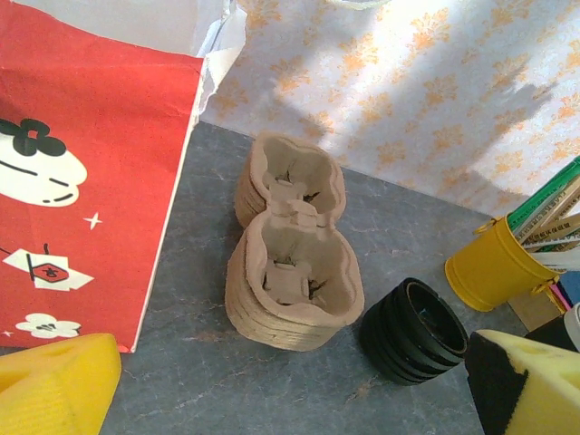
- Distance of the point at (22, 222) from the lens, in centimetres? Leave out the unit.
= 15.2
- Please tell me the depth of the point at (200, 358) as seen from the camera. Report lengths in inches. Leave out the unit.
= 12.3
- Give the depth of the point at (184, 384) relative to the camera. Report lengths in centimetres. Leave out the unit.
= 29.4
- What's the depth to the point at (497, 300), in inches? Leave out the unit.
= 19.1
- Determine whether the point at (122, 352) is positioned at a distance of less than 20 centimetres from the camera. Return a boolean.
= False
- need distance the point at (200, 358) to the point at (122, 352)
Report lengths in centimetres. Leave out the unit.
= 6.4
